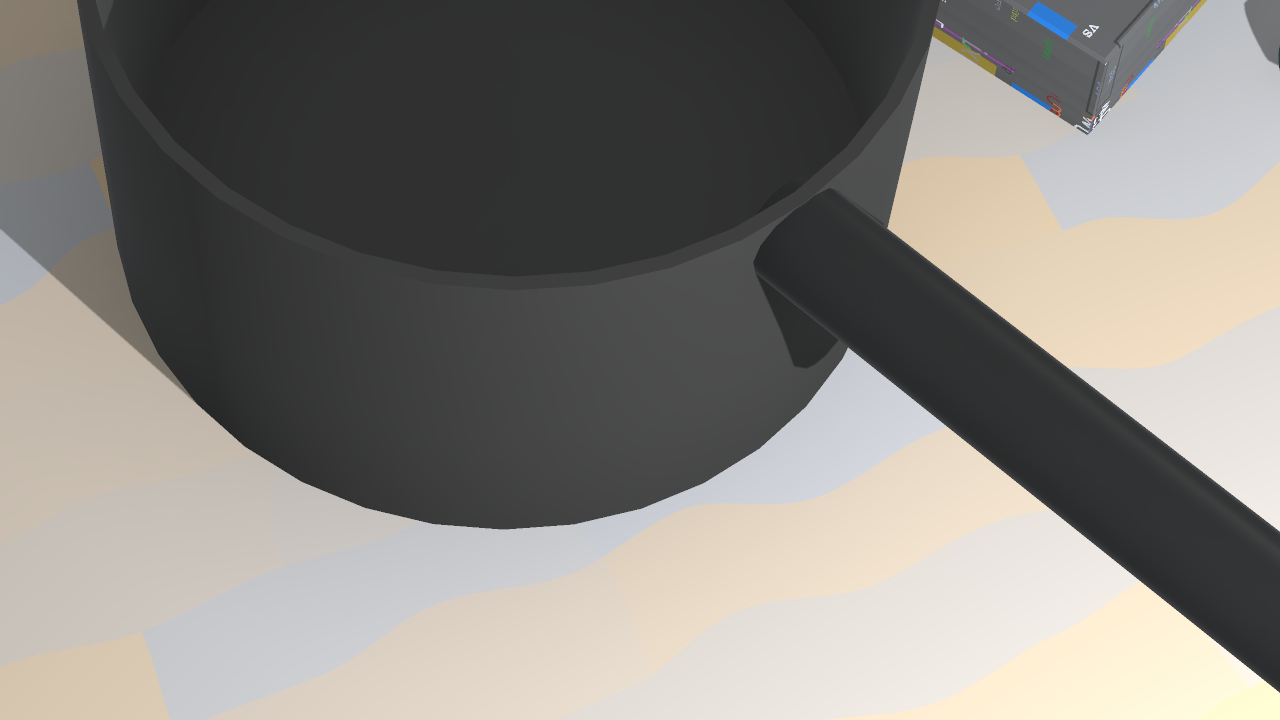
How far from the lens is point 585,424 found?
0.786 meters

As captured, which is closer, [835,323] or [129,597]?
[835,323]

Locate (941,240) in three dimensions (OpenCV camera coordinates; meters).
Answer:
(0.065, -0.026, 0.863)

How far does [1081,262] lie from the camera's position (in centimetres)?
86.2

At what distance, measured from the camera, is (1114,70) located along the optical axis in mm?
865

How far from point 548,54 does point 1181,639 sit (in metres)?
0.189

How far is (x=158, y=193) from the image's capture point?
2.527ft

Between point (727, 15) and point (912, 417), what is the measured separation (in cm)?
10.6

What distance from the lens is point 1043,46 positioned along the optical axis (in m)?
0.866

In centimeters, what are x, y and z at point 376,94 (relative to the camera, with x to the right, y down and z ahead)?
(-5.7, -5.7, 87.1)

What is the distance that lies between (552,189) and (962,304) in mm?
150

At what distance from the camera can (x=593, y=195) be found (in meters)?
0.860

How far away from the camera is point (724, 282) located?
29.84 inches

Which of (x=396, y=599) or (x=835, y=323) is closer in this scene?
(x=835, y=323)

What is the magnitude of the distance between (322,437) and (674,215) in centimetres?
10.0

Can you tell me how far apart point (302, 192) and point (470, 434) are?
0.094 meters

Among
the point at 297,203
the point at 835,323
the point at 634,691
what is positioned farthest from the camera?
the point at 297,203

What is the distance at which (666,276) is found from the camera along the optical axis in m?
0.745

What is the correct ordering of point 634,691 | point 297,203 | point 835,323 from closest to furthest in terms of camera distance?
point 835,323
point 634,691
point 297,203

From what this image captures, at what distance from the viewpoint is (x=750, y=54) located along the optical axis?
881 mm

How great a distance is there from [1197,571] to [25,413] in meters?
0.261

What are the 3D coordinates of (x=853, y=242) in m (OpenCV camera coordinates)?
(0.039, -0.022, 0.745)
